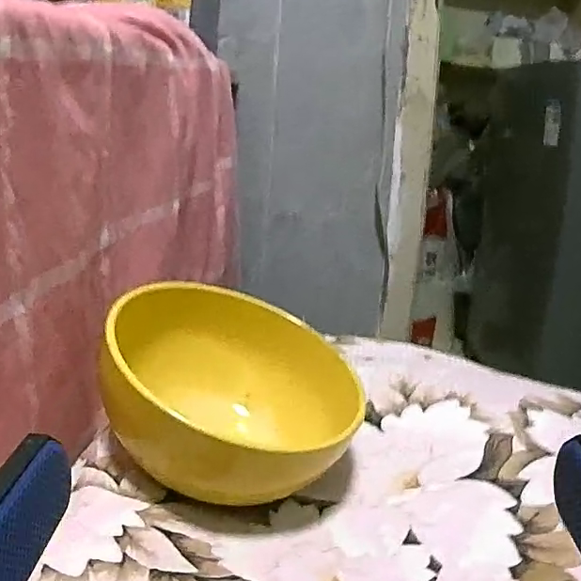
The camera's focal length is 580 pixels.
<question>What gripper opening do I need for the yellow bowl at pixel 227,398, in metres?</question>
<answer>About 0.12 metres.</answer>
